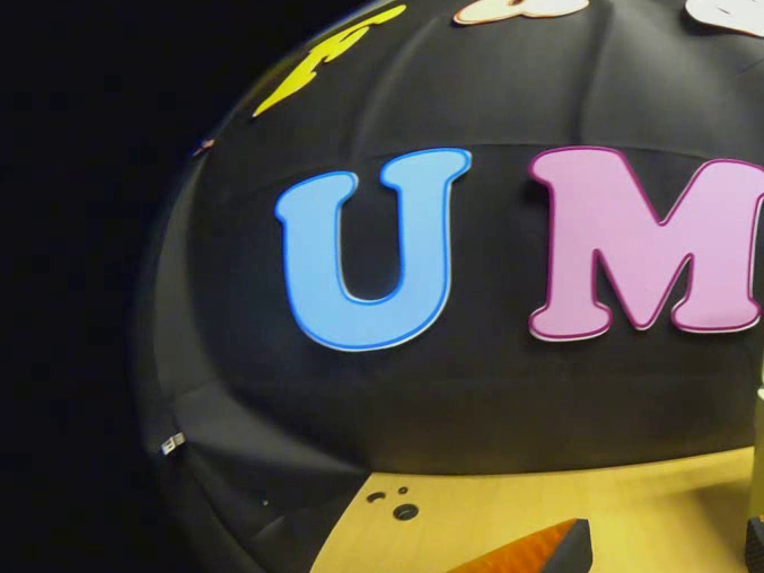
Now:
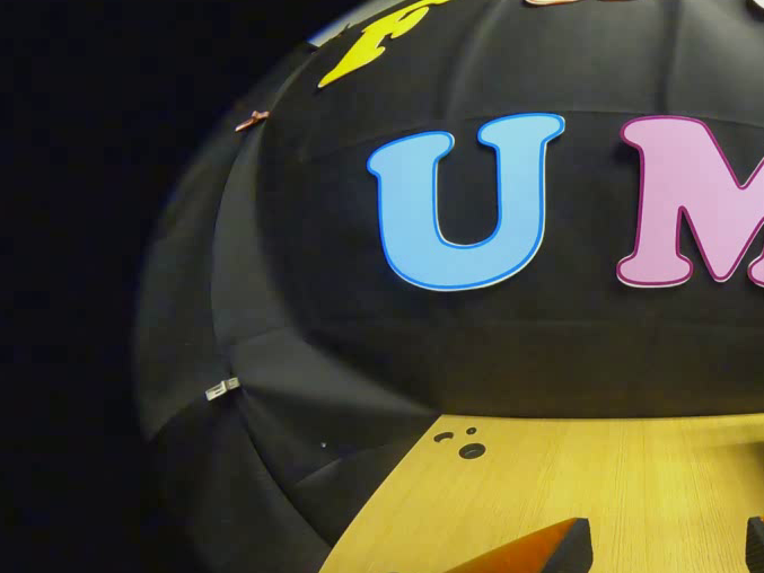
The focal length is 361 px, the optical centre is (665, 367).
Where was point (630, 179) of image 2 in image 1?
[540, 221]
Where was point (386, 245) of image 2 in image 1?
[293, 300]
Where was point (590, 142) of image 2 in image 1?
[498, 180]
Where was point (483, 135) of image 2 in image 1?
[386, 176]
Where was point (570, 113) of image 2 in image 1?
[478, 147]
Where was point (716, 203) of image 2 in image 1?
[633, 243]
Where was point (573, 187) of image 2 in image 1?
[480, 232]
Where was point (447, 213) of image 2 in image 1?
[350, 265]
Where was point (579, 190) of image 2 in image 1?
[486, 235]
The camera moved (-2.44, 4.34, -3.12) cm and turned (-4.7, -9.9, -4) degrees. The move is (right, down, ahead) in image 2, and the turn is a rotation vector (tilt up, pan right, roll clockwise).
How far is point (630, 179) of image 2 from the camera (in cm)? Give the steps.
In image 1: (540, 221)
Lens distortion: too large to triangulate
Estimated depth ≈ 44.5 cm
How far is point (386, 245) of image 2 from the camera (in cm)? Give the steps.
In image 1: (293, 300)
Lens distortion: too large to triangulate
Estimated depth ≈ 41.4 cm
